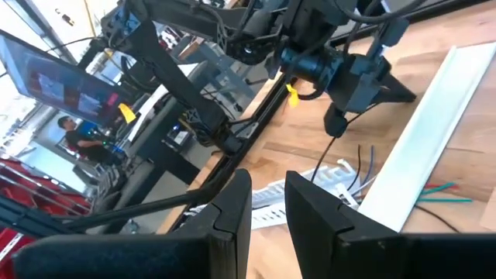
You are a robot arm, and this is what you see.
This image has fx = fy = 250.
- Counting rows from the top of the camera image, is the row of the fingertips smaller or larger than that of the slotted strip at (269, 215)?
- smaller
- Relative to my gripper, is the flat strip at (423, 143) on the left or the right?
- right
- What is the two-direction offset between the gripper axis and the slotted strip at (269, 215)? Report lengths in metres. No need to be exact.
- right 0.03 metres, down 0.20 metres
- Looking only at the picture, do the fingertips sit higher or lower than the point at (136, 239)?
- higher
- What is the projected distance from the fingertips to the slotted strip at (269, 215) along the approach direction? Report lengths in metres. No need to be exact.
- approximately 0.24 metres
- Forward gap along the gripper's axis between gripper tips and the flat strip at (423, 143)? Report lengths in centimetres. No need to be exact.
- approximately 20 centimetres
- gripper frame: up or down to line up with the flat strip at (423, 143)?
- down
